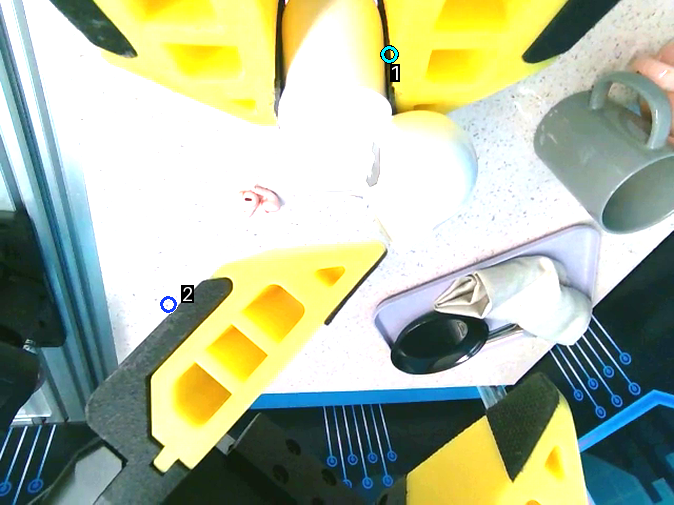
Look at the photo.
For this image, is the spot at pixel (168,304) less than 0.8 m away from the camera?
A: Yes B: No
A
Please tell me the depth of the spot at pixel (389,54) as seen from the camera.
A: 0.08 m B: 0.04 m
A
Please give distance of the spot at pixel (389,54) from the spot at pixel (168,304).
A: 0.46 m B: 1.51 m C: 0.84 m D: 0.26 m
A
